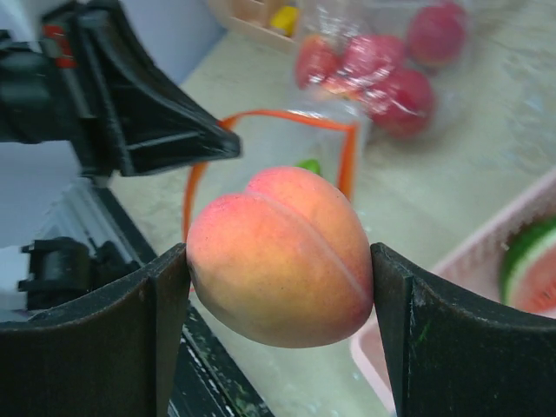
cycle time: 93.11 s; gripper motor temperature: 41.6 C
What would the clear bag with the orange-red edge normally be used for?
It's normally used for storing food or other small items.
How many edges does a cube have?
Twelve edges
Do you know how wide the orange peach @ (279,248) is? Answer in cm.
around 6.7 centimeters
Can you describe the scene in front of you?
A peach is close to the camera, with a light-coloured table behind it. On the table are an open clear bag with an orange-red edge, a clear plastic bag of red fruit, and a pale pink container with something green and red in it. A black robotic gripper reaches in from the left.
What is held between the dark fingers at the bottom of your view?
I'm holding a peach.
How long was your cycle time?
My cycle time was 93.11 seconds.
